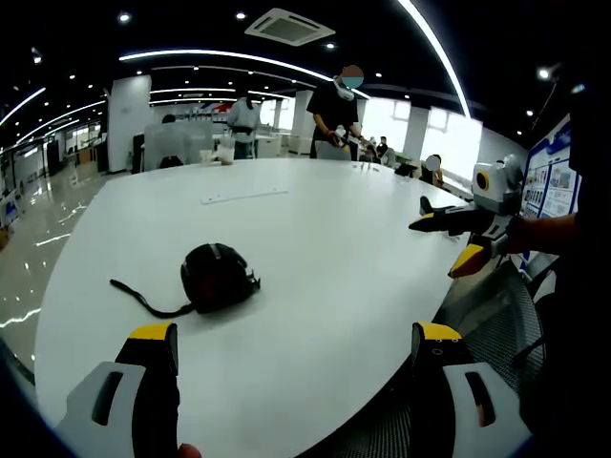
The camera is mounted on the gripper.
What distance is the tape measure near (218,275) from the camera at?
A: 0.215 m B: 0.108 m
A: 0.215 m
Kindly provide the distance between point (452,286) and point (436,111).
A: 12.861 m B: 6.133 m
B: 6.133 m
Which object, point (452,286) or point (467,306), has more distance to the camera?
A: point (467,306) B: point (452,286)
B: point (452,286)
is point (217,161) further away than 2 m from cam
A: Yes B: No
B: No
What distance separates point (159,205) from the camera?
A: 0.177 m B: 0.489 m C: 0.295 m D: 0.107 m
B: 0.489 m
What is the direct line distance between point (159,205) and the tape measure near (218,275)?
A: 0.861 m B: 3.225 m C: 0.445 m D: 1.666 m
C: 0.445 m
